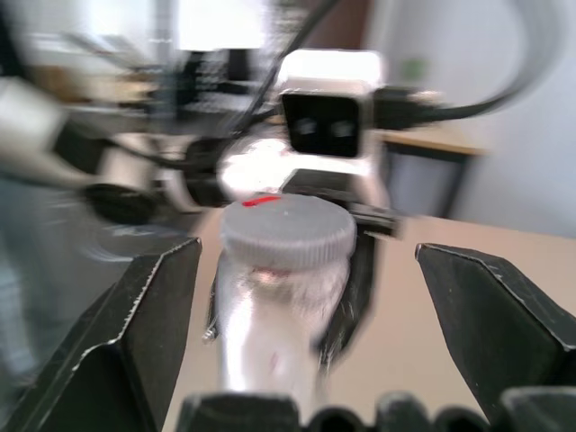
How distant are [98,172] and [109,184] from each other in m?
0.01

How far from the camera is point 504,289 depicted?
6.9 cm

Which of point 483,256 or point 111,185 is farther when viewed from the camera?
point 111,185

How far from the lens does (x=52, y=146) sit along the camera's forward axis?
0.877 feet

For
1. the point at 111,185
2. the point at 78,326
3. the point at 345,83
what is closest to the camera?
the point at 78,326

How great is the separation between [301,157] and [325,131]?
23 millimetres

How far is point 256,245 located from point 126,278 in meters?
0.04

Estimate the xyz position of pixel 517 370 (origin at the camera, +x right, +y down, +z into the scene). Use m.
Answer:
(0.043, 0.029, 0.066)

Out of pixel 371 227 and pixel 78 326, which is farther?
pixel 371 227

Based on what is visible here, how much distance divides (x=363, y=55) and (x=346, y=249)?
9.1 cm

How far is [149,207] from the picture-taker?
0.972 ft

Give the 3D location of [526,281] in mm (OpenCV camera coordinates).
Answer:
(48, 13, 70)

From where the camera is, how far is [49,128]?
268mm

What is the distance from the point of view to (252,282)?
0.10 m

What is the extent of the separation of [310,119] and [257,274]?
0.311 feet

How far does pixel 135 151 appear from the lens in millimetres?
283

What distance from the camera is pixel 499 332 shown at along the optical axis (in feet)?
0.23

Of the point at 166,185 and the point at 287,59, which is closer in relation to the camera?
the point at 287,59

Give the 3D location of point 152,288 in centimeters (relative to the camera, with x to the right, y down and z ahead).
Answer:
(-2.6, 1.4, 6.9)

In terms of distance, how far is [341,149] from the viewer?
0.18 metres

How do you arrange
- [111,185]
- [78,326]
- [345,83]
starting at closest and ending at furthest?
1. [78,326]
2. [345,83]
3. [111,185]

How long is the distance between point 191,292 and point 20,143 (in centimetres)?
25.2

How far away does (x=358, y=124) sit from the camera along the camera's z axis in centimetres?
16.5
